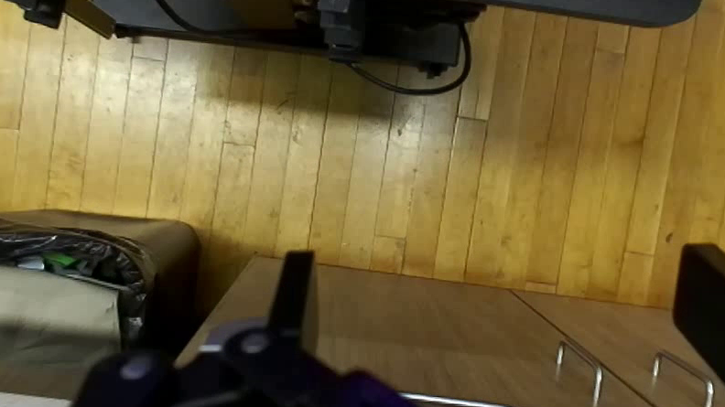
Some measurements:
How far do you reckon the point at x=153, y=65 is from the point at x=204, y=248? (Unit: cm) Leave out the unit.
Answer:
33.2
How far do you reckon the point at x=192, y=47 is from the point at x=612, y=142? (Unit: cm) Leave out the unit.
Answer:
76.7
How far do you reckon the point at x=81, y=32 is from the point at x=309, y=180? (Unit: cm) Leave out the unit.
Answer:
46.9
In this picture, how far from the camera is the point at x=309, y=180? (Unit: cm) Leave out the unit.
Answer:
119.3
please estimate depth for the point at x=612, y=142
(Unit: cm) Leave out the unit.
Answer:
121.0
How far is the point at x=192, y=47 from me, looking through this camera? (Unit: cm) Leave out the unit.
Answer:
117.8
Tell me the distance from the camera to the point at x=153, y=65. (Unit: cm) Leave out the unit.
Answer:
117.7
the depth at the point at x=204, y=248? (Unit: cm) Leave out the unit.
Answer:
119.0
